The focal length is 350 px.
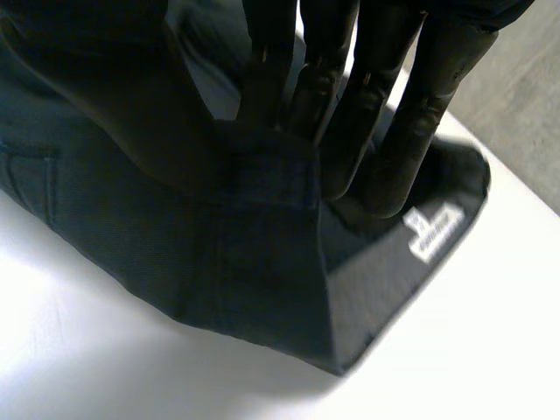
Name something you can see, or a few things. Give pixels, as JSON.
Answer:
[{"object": "shorts", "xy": [254, 262]}, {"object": "label", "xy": [435, 233]}]

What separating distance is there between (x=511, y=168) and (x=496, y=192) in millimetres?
127

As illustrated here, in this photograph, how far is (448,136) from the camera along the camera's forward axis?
60.2 centimetres

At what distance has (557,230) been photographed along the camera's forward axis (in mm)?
514

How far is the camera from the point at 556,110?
0.555 m

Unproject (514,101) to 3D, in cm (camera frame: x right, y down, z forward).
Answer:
(41.8, -18.6, 59.9)

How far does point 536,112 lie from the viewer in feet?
1.890

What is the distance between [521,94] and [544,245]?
10.98 inches

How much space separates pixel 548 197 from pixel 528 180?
0.040 metres

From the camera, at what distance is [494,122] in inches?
24.63

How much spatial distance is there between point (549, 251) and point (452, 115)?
325 mm

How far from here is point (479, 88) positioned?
642 millimetres

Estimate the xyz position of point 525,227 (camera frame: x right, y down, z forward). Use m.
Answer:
(0.354, 0.030, 0.486)

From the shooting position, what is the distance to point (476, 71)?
643 mm

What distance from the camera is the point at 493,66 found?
62.2cm
